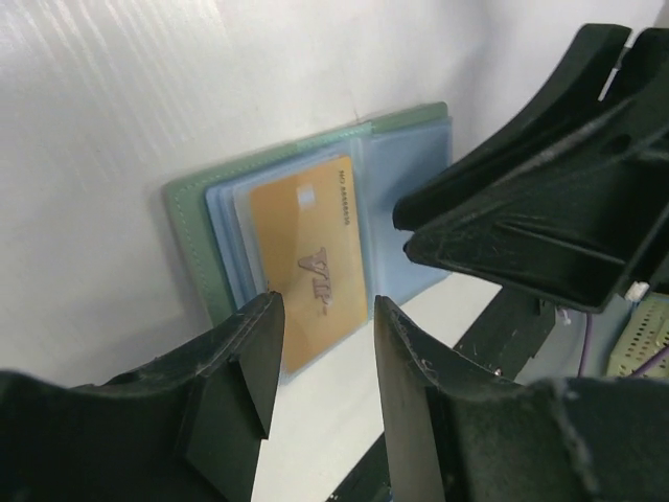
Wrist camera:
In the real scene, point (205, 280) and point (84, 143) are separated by 6cm, point to point.
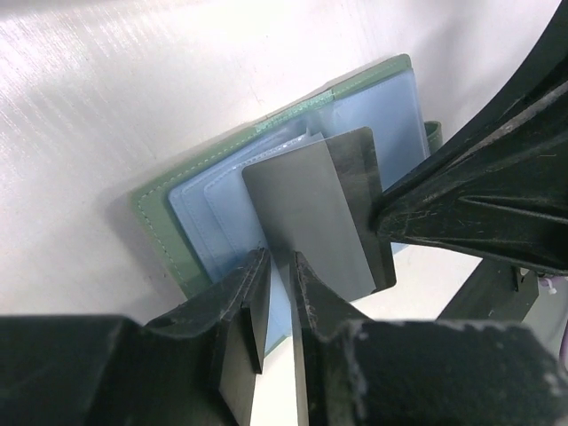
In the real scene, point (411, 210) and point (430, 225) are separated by 1cm, point to point.
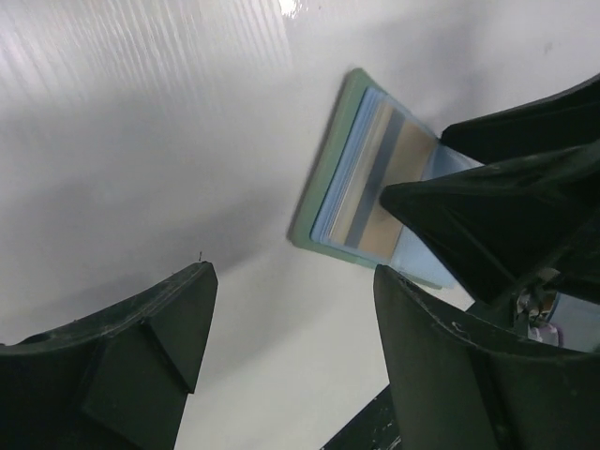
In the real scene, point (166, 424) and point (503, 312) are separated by 40cm, point to point.
